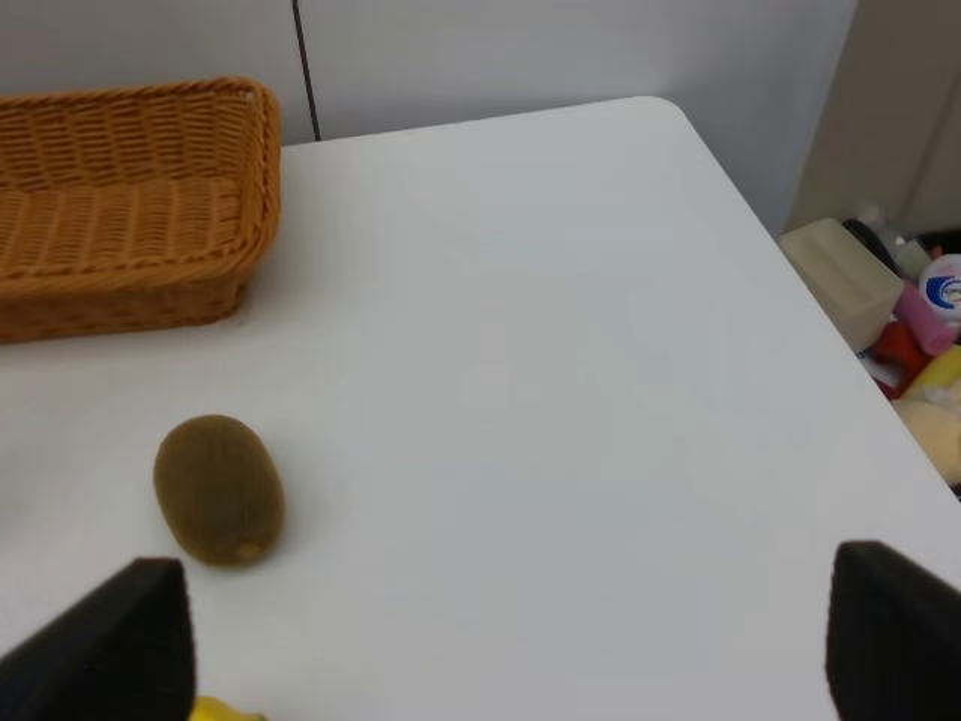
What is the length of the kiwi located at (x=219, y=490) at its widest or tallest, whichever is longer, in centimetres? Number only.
7.1

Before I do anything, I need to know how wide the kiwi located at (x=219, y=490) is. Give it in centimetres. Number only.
5.1

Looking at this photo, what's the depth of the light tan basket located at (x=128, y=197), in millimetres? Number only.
584

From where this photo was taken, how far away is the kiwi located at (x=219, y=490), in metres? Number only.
0.394

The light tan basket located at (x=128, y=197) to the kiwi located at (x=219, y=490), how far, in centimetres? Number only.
27.2

